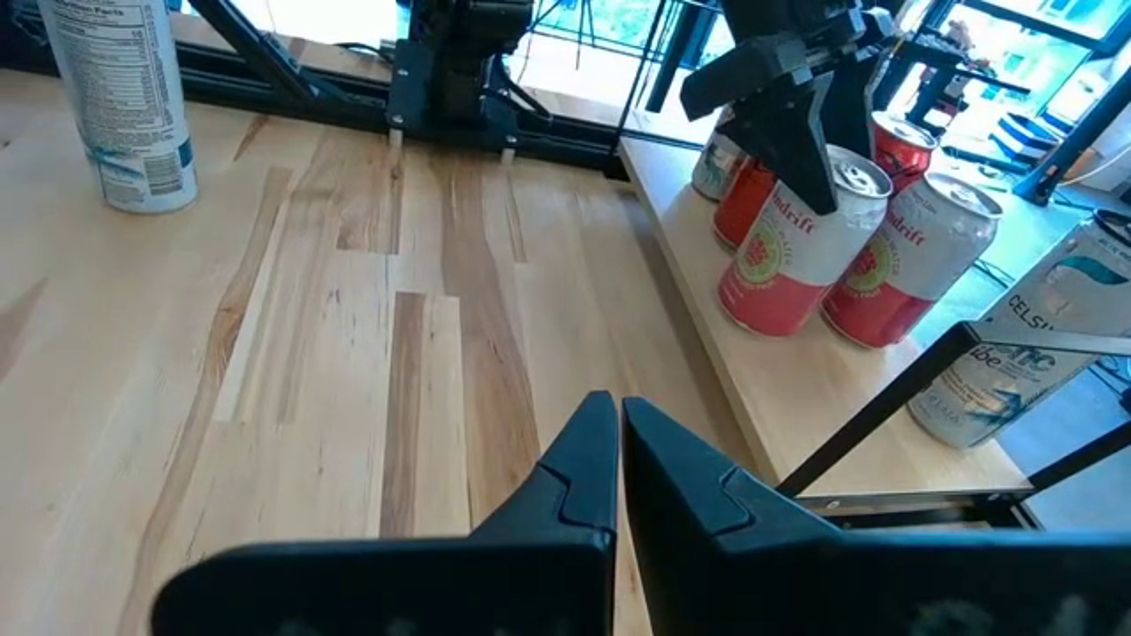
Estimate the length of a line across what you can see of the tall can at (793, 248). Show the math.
Real size ≈ 13.2 cm
Endpoints: (737, 322), (863, 158)
Apparent size = √((863 - 737)² + (322 - 158)²) = 207 px
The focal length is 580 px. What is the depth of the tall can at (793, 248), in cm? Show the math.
Distance = focal length · real size / apparent size = 580 · 13.2 / 207 = 37.0 cm
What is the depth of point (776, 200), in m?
0.358
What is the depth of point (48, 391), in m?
0.282
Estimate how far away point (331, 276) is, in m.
0.394
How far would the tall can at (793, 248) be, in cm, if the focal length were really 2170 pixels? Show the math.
Distance = focal length · real size / apparent size = 2170 · 13.2 / 207 = 138.4 cm
